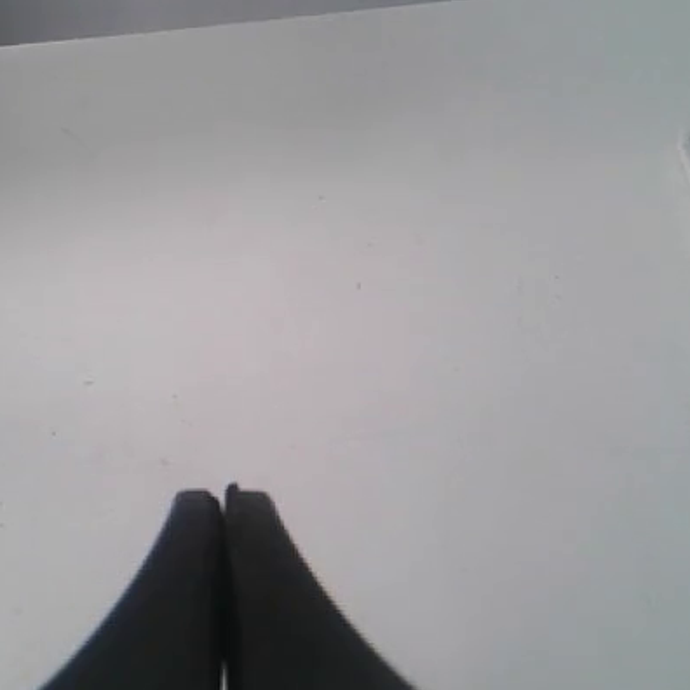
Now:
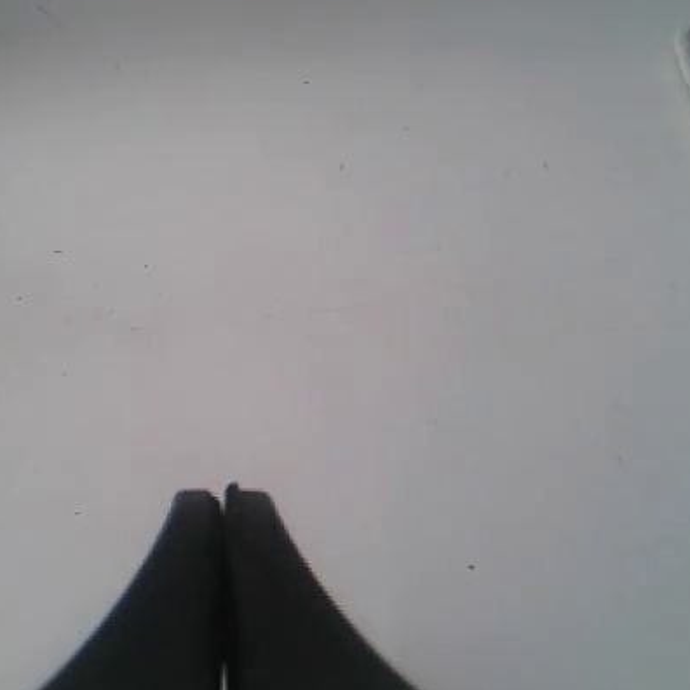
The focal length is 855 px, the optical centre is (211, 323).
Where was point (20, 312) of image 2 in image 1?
[54, 449]
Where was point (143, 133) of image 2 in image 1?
[166, 256]
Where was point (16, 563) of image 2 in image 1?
out of view
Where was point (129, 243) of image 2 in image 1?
[157, 372]
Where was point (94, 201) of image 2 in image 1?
[122, 329]
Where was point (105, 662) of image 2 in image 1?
on the gripper
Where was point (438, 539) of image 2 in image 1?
[470, 686]
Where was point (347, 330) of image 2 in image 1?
[371, 460]
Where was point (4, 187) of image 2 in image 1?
[35, 317]
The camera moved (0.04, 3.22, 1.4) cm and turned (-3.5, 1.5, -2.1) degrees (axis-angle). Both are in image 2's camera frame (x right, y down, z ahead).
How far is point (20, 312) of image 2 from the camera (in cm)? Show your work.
Same point in image 1: (54, 449)
Lens distortion: small
Without the rotation = (54, 449) rotated by (3.5, -1.5, 2.1) degrees = (28, 390)
Parallax in y = 390 − 312 = 78 px
Pixels from centre = 390 − 323 = 67 px
Depth = (focal length × move down − pixels from centre × move ahead) ÷ parallax = (855 × 3.22 − 67 × 1.4) ÷ 78 = (2753.1 − 93.8) ÷ 78 = 2659.3 ÷ 78 = 34.1 cm
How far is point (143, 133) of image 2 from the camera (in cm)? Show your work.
Same point in image 1: (166, 256)
Lens distortion: small
Without the rotation = (166, 256) rotated by (3.5, -1.5, 2.1) degrees = (147, 201)
Parallax in y = 201 − 133 = 68 px
Pixels from centre = 201 − 323 = -122 px
Depth = (focal length × move down − pixels from centre × move ahead) ÷ parallax = (855 × 3.22 − (-122) × 1.4) ÷ 68 = (2753.1 − (-170.8)) ÷ 68 = 2923.9 ÷ 68 = 43.0 cm
